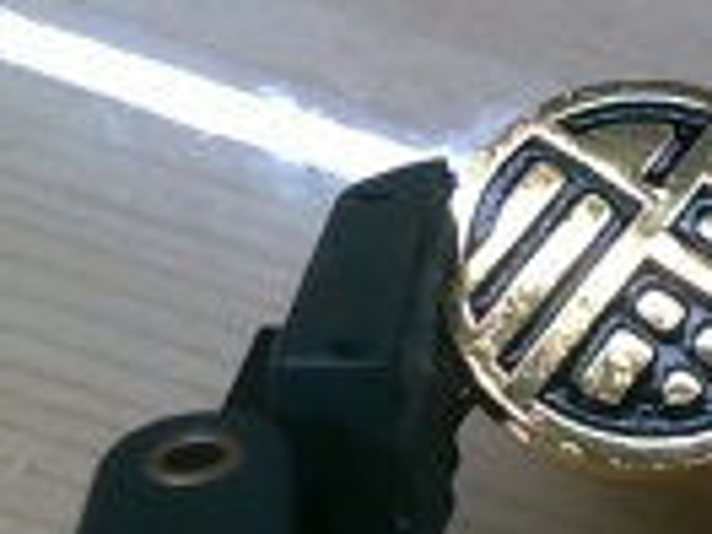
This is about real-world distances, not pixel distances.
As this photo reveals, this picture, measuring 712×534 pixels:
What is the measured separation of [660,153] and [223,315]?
0.226ft

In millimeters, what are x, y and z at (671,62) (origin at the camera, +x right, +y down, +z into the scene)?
(39, -26, 141)

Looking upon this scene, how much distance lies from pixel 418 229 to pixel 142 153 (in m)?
0.071

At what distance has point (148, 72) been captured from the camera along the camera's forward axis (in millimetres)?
152

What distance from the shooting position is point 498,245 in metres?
0.083

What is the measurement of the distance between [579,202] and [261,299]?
6.3 centimetres

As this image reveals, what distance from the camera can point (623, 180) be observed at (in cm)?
8.2

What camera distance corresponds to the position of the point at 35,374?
0.141m

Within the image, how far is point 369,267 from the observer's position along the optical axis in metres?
0.081

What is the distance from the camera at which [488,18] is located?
14.7 centimetres

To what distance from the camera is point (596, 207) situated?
8.2 centimetres

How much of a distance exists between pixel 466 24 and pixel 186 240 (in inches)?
1.71

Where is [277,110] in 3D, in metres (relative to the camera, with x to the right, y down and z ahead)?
(-0.009, -0.020, 0.147)

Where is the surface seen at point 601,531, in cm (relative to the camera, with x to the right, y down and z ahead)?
(2.6, 2.8, 12.5)

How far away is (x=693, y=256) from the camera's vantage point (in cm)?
7.9

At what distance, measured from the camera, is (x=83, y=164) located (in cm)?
14.9

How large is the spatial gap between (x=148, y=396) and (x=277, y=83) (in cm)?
4.1
